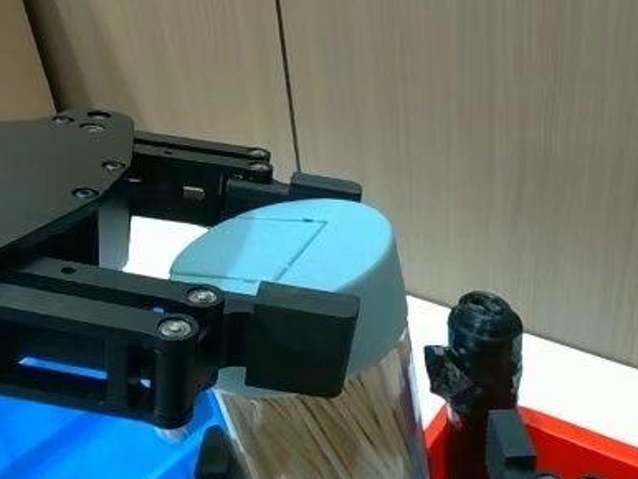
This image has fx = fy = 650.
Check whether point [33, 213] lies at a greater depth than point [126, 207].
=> No
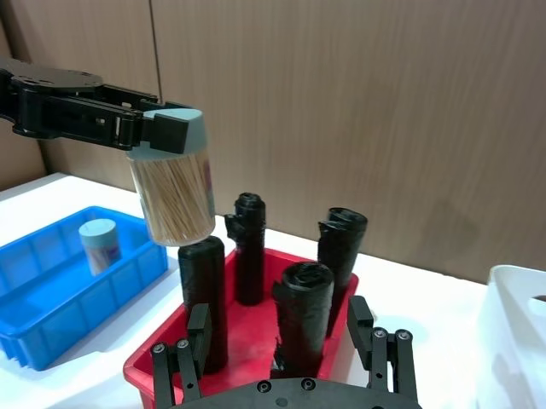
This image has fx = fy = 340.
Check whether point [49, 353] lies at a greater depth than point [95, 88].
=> Yes
